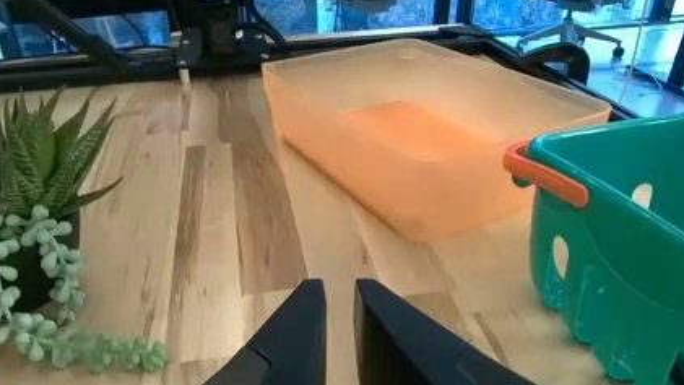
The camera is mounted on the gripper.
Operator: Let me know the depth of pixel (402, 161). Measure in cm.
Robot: Around 34.4 cm
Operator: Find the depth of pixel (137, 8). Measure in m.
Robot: Around 1.027 m
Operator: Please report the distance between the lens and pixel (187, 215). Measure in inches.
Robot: Around 15.6 in
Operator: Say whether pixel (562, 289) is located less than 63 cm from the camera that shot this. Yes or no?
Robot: Yes
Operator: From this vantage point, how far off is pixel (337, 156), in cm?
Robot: Around 42.2 cm
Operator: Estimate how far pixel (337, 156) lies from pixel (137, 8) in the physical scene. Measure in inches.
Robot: Around 31.6 in
